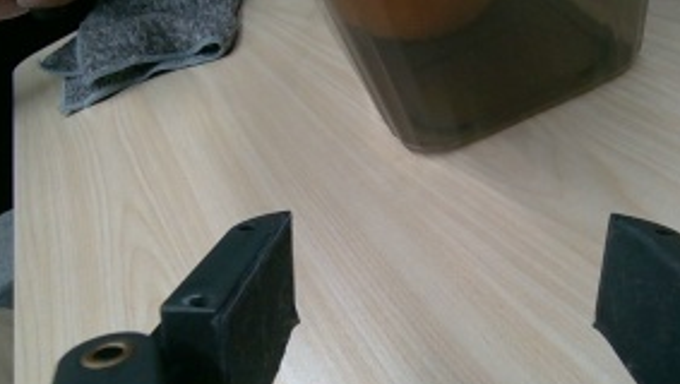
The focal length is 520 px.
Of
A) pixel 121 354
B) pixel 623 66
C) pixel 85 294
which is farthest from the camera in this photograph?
pixel 85 294

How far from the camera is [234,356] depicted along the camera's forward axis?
0.07 m

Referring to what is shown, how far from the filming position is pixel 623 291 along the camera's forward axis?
0.09 meters

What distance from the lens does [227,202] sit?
0.917 feet

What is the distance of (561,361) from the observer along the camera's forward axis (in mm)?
156

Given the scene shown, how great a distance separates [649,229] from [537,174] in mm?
132

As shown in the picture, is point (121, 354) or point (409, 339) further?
point (409, 339)

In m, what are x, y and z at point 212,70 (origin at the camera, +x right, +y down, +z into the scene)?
(-0.092, -0.088, 0.397)

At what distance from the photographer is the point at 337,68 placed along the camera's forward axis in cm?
33.4

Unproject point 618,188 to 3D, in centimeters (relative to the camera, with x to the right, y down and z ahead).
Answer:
(10.8, -0.2, 19.2)

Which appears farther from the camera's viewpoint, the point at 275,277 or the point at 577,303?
the point at 577,303

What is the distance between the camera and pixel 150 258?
0.27m

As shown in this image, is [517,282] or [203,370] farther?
[517,282]

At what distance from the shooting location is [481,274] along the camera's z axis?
0.19 metres

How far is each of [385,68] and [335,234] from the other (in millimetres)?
75

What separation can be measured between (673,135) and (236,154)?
22.2 cm

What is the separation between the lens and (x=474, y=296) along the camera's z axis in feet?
0.60

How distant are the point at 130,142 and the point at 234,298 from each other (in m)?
0.32

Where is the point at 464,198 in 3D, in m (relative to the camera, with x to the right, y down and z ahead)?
(0.053, 0.003, 0.219)

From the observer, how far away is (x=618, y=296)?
0.09 metres

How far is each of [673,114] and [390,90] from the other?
0.394 ft

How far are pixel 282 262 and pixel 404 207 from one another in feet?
0.46

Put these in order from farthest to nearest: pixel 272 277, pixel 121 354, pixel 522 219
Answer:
pixel 522 219
pixel 272 277
pixel 121 354
